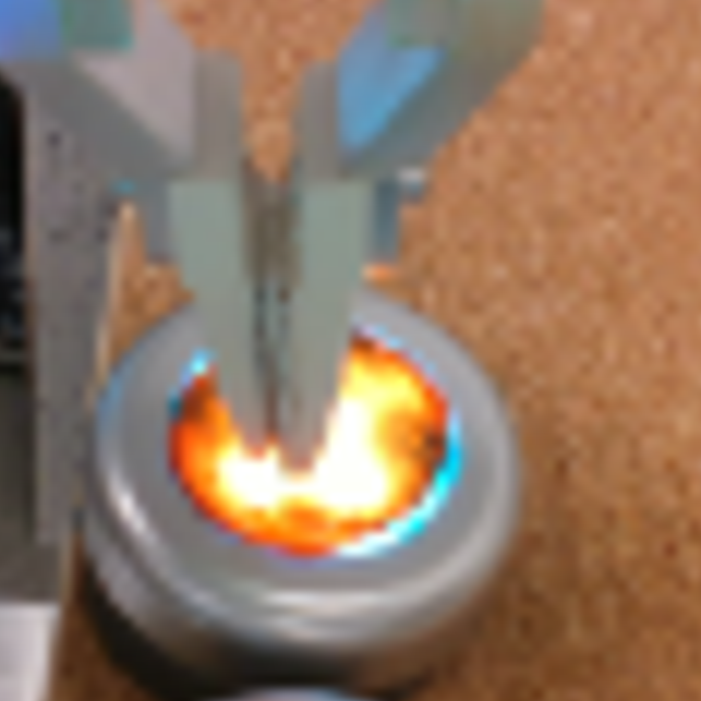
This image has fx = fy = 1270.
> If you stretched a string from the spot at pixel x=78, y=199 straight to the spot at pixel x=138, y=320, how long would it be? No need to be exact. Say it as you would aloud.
one hundred centimetres
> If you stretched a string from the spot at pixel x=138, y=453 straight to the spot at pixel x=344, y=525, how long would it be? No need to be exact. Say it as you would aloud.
three centimetres
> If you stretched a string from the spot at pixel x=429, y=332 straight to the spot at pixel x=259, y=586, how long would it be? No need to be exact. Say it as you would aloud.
five centimetres
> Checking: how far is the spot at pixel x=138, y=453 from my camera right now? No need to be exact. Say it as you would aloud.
eighteen centimetres
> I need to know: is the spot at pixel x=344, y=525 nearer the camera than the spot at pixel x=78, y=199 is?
yes
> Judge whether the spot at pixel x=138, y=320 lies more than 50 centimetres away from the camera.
no
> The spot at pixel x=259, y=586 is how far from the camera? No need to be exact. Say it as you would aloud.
seventeen centimetres
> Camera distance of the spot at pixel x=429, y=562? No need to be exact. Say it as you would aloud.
eighteen centimetres
